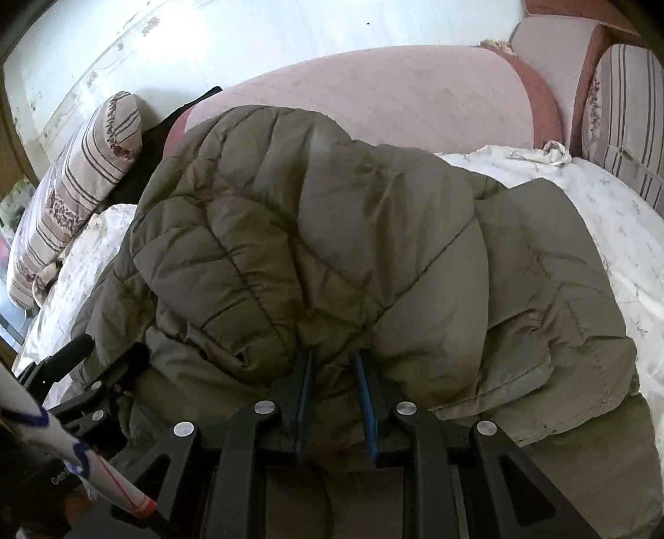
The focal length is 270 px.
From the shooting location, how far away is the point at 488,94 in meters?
0.312

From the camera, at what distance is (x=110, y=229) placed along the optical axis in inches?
18.29

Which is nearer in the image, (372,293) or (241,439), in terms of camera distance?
(241,439)

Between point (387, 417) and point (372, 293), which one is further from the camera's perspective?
point (372, 293)

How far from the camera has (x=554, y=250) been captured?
12.5 centimetres

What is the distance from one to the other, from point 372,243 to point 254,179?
87 mm

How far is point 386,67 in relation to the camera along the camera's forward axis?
1.086ft

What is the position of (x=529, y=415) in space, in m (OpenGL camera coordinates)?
(0.091, -0.065, -0.083)

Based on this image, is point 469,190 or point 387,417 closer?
point 387,417

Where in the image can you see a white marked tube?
(104, 478)

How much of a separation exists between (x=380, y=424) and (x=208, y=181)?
167 mm

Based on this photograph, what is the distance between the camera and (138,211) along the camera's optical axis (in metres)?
0.146

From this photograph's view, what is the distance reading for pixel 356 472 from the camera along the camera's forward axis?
9.8 centimetres

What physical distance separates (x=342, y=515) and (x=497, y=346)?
0.352 feet

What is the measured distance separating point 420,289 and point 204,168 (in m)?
0.154

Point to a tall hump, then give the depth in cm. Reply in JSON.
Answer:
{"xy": [293, 232], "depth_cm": 14.2}

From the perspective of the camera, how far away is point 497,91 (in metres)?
0.307

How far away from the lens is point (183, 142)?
165 mm

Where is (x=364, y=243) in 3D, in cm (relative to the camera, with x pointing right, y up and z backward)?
(1.5, 1.2, -12.2)
